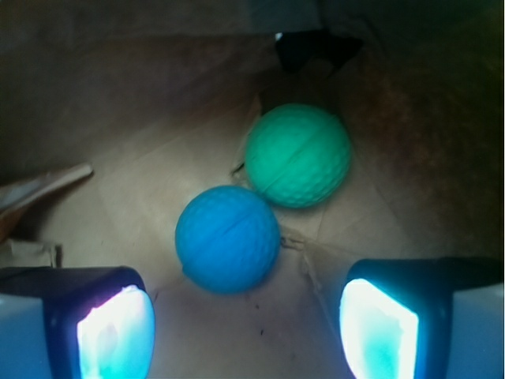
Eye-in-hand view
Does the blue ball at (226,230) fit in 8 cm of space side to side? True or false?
true
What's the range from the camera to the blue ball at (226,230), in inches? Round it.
3
